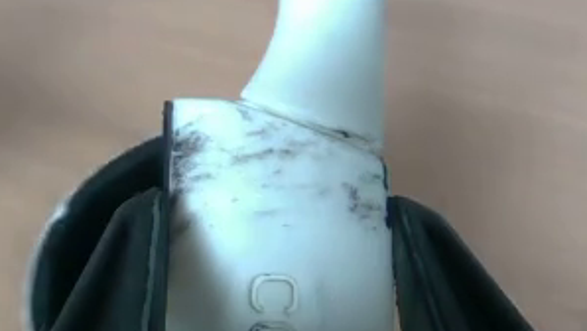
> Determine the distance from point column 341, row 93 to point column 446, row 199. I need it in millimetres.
Straight-line distance, point column 341, row 93 to point column 446, row 199: 353 mm.
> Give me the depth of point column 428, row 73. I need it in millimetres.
From the lens, point column 428, row 73 is about 557 mm away.
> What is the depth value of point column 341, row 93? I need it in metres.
Seen from the camera, point column 341, row 93 lies at a depth of 0.141 m.
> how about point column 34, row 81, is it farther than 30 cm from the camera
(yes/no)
Yes
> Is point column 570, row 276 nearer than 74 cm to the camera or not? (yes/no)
Yes
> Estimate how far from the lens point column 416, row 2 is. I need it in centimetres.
Measured from the camera, point column 416, row 2 is 60.9 cm away.
